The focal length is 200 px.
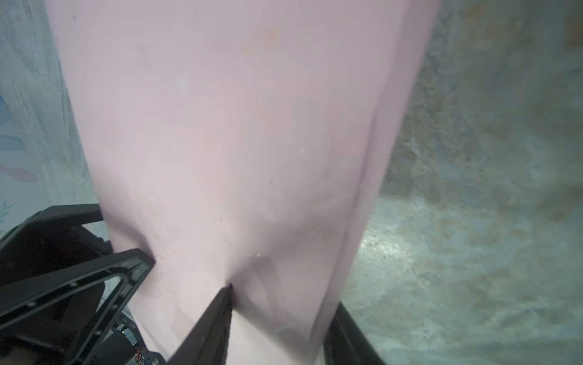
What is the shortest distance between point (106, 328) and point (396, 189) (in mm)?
187

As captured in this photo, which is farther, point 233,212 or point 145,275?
point 145,275

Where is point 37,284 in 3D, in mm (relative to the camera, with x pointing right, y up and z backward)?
(-115, -46, -98)

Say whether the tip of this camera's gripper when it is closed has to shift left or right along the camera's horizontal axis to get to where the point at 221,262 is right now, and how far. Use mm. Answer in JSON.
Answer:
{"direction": "left", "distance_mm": 21}

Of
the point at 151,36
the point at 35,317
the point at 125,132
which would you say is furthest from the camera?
the point at 35,317

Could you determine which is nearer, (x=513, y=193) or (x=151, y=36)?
(x=151, y=36)

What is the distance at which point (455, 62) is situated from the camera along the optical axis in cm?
8.9

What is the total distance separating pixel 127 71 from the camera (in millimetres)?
72

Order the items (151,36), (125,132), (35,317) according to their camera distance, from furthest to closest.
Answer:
1. (35,317)
2. (125,132)
3. (151,36)

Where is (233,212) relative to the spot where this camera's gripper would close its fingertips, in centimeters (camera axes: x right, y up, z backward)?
(-1.4, 4.1, 2.4)

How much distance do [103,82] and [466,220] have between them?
17.6 centimetres

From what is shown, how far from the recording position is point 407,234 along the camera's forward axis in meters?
0.120

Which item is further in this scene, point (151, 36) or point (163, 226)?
point (163, 226)

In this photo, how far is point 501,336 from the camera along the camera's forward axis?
113mm

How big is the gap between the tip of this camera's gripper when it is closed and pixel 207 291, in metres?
0.032

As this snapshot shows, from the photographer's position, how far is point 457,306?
0.390 ft

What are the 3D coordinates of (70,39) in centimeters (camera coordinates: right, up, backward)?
(-8.2, 5.4, -8.2)

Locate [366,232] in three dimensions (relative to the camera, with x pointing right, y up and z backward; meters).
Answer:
(0.058, -0.030, -0.131)

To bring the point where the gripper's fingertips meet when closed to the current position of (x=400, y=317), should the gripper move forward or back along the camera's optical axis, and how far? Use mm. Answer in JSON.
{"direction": "forward", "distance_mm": 44}

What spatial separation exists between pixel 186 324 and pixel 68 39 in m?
0.141

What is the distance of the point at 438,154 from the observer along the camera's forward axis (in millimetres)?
102

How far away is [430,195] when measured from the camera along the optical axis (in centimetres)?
10.9

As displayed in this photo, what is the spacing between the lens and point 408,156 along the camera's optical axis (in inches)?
4.25

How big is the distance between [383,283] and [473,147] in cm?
9.1

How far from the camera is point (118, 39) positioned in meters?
0.069

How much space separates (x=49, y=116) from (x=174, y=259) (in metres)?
0.394

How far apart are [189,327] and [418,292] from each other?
0.457ft
